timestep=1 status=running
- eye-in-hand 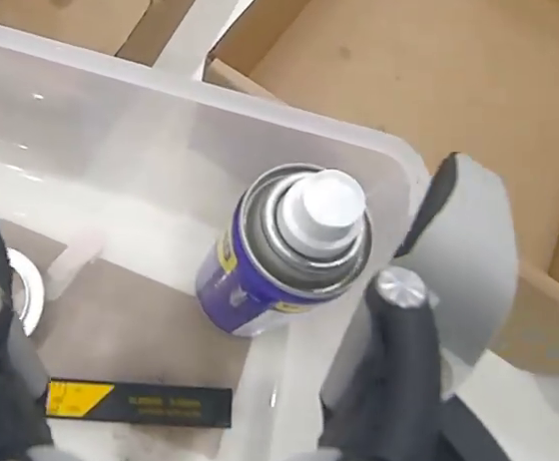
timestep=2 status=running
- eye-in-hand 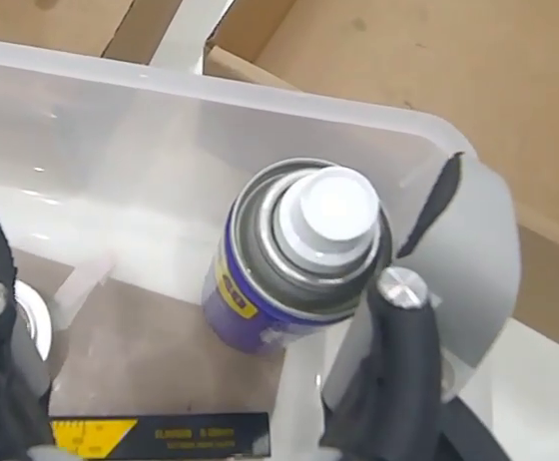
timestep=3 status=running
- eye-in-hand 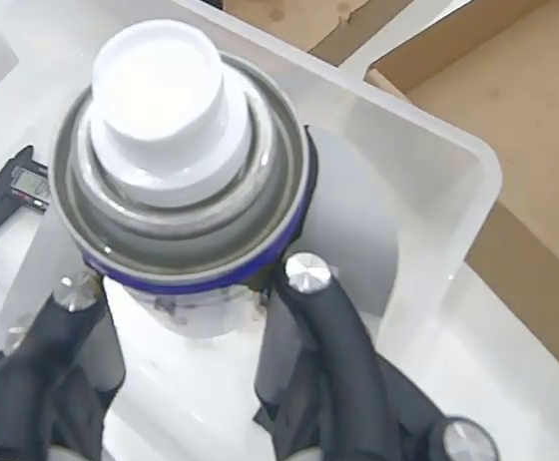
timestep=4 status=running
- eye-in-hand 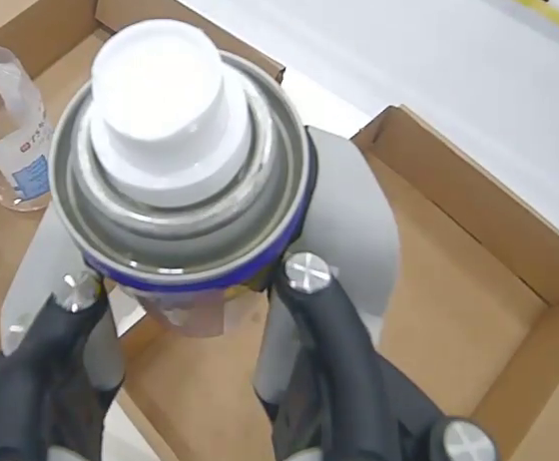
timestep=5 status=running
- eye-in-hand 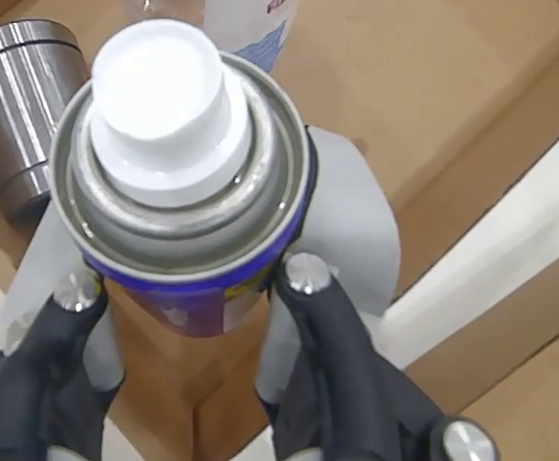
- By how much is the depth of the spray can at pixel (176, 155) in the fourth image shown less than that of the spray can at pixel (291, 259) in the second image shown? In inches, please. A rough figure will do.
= 2
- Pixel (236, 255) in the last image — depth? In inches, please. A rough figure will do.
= 3
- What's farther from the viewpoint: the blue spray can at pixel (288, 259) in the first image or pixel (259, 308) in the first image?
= pixel (259, 308) in the first image
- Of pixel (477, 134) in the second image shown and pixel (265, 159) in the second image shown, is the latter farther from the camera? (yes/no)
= No
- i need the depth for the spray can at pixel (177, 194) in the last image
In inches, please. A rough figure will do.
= 3
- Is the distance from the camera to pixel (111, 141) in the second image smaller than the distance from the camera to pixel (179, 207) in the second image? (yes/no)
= Yes
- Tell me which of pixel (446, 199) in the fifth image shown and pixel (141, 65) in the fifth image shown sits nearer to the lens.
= pixel (141, 65) in the fifth image shown
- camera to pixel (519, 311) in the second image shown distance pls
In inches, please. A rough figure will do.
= 9
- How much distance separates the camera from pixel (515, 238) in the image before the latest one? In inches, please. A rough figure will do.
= 17
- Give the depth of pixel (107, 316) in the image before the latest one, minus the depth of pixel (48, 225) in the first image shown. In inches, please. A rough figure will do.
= -5
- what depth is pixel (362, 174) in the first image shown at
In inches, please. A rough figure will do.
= 7
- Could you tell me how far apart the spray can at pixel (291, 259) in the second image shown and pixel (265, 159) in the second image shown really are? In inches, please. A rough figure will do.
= 2
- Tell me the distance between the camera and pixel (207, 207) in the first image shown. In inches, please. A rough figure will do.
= 9
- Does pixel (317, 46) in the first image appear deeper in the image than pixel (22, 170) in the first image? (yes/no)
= Yes
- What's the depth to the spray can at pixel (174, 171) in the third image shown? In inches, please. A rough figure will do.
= 3
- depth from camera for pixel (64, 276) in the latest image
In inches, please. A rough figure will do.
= 3
